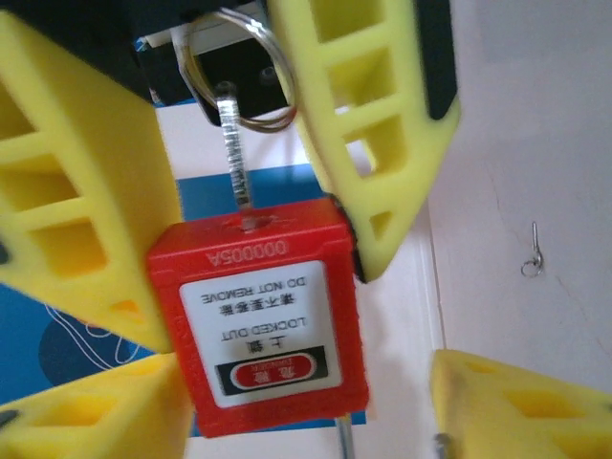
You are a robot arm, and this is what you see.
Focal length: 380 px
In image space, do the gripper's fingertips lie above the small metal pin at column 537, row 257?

No.

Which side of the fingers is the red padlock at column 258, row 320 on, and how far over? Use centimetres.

Estimate: 1.1 centimetres to the left.

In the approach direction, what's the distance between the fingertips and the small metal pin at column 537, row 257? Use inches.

Around 6.7 inches forward.

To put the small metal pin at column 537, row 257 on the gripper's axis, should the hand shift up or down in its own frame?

In gripper coordinates, pointing straight at the small metal pin at column 537, row 257 requires the gripper to move down.

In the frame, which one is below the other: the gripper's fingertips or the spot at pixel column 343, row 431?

The spot at pixel column 343, row 431 appears below the gripper's fingertips in the frame.

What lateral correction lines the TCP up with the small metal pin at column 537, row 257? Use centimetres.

16.7 centimetres to the right to line up with the small metal pin at column 537, row 257.

